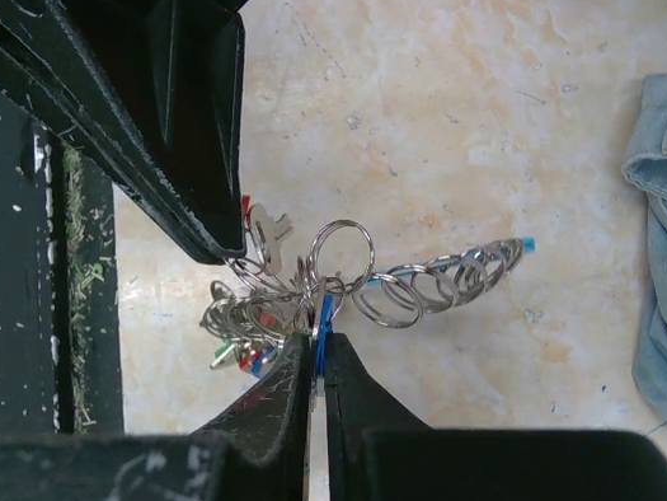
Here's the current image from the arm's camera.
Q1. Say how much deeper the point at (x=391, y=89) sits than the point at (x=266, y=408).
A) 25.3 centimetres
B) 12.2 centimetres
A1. A

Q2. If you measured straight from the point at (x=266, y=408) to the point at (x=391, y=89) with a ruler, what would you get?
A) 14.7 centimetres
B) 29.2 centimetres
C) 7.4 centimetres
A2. B

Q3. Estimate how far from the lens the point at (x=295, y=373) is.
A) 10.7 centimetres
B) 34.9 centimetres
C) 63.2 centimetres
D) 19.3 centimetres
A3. A

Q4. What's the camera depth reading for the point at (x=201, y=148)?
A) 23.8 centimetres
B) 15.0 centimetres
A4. B

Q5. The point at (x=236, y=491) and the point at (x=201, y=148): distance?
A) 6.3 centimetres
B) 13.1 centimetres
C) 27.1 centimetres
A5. B

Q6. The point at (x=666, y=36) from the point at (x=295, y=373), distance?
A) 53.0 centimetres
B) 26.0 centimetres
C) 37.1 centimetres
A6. C

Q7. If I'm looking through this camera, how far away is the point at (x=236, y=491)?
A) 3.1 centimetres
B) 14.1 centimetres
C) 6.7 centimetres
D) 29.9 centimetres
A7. A

